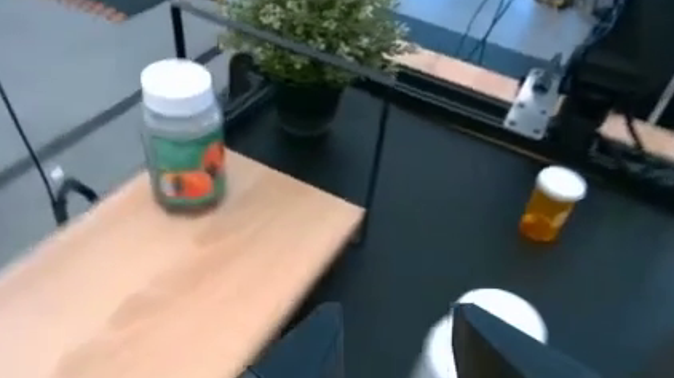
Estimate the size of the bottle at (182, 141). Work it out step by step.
Physical size: about 12.0 cm
Endpoints: (179, 59), (186, 210)
Apparent size = sqrt((186 - 179)^2 + (210 - 59)^2) = 151 px
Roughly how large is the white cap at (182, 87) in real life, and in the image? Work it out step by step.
Physical size: about 4.9 cm
Endpoints: (142, 87), (211, 87)
Apparent size = 211 - 142 = 69 px
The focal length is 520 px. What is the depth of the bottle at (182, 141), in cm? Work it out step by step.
Distance from the camera = focal length * physical size / apparent size = 520 * 12.0 / 151 = 41.3 cm
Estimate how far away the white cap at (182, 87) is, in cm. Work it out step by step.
Distance from the camera = focal length * physical size / apparent size = 520 * 4.9 / 69 = 36.9 cm
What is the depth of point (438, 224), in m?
0.55
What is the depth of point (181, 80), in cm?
37.9
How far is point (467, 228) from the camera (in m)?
0.55
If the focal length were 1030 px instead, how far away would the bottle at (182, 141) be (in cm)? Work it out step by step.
Distance from the camera = focal length * physical size / apparent size = 1030 * 12.0 / 151 = 81.9 cm
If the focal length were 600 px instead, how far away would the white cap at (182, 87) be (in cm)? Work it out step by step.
Distance from the camera = focal length * physical size / apparent size = 600 * 4.9 / 69 = 42.6 cm
